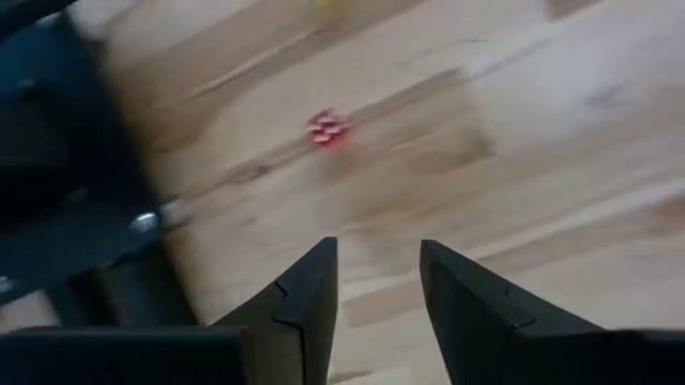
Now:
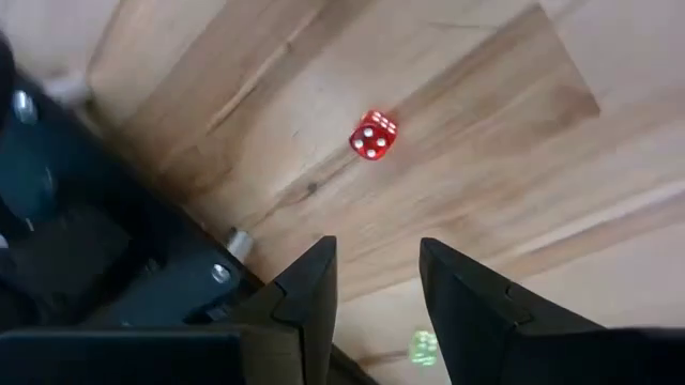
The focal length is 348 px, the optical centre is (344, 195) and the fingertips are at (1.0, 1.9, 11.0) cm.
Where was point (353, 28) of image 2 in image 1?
[335, 49]
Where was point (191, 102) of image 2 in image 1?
[185, 69]
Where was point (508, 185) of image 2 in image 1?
[423, 203]
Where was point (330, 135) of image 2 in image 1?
[291, 126]
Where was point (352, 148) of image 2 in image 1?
[308, 138]
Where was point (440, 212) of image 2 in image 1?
[365, 216]
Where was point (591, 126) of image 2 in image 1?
[487, 166]
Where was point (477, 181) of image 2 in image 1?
[399, 194]
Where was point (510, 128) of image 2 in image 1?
[430, 153]
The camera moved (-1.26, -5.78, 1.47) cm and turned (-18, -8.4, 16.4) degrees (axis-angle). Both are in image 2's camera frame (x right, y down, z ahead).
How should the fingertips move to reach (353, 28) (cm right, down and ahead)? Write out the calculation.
Same point in image 1: (335, 49)
Lens distortion: small
Corrected for the turn = (335, 49) rotated by (18, 8.4, -16.4) degrees = (322, -100)
Parallax in y = -100 - 28 = -128 px
Pixels from centre = -100 - 195 = -295 px
Depth = (focal length × move down - pixels from centre × move ahead) / parallax = (348 × (-5.78) - (-295) × 1.47) / (-128) = (-2011.44 - (-433.65)) / (-128) = -1577.79 / (-128) = 12.3 cm
Right of the camera = (x - centre x) × depth / focal length = (353 - 344) × 12.3 / 348 = 0.3 cm
Down from the camera = (y - centre y) × depth / focal length = (28 - 195) × 12.3 / 348 = -5.9 cm
From the fingertips = (right, down, depth) - fingertips = (0.3, -5.9, 12.3) - (1.0, 1.9, 11.0) = (-0.7, -7.8, 1.3) cm
Would the fingertips close on that exact spot? no
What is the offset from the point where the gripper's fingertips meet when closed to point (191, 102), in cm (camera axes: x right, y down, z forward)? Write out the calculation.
Same point in image 1: (185, 69)
Lens distortion: small
Corrected for the turn = (185, 69) rotated by (18, 8.4, -16.4) degrees = (176, -8)
Parallax in y = -8 - 102 = -110 px
Pixels from centre = -8 - 195 = -203 px
Depth = (focal length × move down - pixels from centre × move ahead) / parallax = (348 × (-5.78) - (-203) × 1.47) / (-110) = (-2011.44 - (-298.41)) / (-110) = -1713.03 / (-110) = 15.6 cm
Right of the camera = (x - centre x) × depth / focal length = (191 - 344) × 15.6 / 348 = -6.9 cm
Down from the camera = (y - centre y) × depth / focal length = (102 - 195) × 15.6 / 348 = -4.2 cm
From the fingertips = (right, down, depth) - fingertips = (-6.9, -4.2, 15.6) - (1.0, 1.9, 11.0) = (-7.9, -6.1, 4.6) cm
Would the fingertips close on that exact spot? no
